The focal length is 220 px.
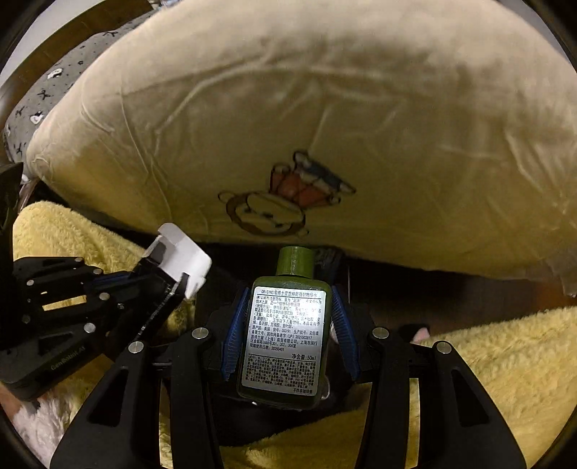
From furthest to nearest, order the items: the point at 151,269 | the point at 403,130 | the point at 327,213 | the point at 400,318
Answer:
1. the point at 400,318
2. the point at 327,213
3. the point at 151,269
4. the point at 403,130

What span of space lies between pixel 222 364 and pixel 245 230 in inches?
6.73

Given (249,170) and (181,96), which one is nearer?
(181,96)

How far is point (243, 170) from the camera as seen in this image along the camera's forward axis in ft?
0.459

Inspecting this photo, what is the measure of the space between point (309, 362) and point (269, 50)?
13.7 centimetres

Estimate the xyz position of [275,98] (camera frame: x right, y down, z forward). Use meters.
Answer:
(-0.006, -0.065, 0.089)

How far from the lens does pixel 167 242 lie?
14.8cm

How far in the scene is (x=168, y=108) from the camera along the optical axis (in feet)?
0.331

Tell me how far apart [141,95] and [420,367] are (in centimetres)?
19.9

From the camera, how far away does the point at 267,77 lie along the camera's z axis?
0.080m

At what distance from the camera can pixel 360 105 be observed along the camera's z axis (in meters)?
0.082

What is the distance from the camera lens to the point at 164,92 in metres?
0.092

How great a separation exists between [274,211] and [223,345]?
128mm

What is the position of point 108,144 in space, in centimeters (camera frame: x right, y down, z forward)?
(-15.4, -7.9, 13.1)

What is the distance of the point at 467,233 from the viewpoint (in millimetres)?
129

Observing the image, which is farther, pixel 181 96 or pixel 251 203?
pixel 251 203

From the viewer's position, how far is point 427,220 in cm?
13.6
